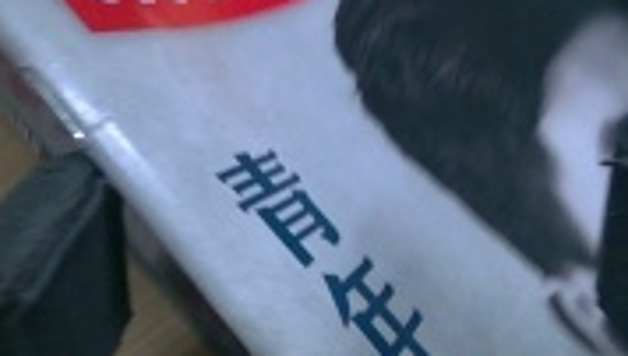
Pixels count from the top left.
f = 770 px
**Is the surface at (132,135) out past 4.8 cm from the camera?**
yes

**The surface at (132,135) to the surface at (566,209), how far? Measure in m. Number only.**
0.098

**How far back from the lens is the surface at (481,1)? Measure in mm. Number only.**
186

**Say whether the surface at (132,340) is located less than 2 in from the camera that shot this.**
no

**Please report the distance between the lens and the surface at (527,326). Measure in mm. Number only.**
146

